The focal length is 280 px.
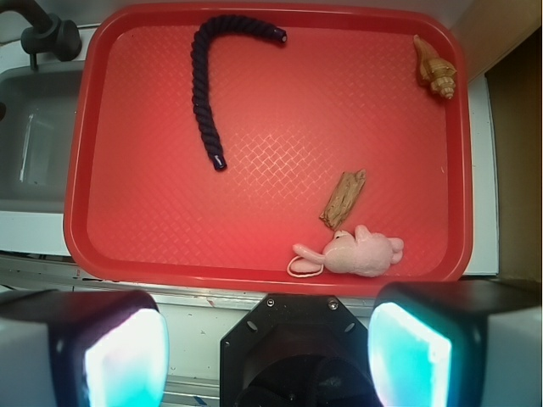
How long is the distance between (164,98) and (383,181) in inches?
9.83

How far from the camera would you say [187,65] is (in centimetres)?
30.2

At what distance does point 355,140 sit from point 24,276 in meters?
0.399

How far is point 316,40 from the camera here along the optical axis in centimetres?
30.2

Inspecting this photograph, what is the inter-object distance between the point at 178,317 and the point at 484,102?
405 millimetres

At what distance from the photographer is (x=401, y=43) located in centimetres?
30.1

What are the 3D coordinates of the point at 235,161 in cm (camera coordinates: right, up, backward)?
(-2.3, 4.8, -29.1)

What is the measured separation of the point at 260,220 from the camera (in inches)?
11.22

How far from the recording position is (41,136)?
12.33 inches

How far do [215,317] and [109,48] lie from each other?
32.1cm

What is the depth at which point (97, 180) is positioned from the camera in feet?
0.958

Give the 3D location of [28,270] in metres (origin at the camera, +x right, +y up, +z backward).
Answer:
(-0.261, -0.072, -0.298)

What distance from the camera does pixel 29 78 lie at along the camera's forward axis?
32.0 cm

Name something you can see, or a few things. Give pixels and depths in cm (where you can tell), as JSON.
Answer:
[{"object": "seashell", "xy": [434, 69]}, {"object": "pink plush toy", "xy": [361, 253], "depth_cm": 25.2}, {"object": "dark blue rope", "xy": [205, 94]}, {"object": "red tray", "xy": [255, 255], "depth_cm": 28.1}]

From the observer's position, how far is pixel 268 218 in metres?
0.285
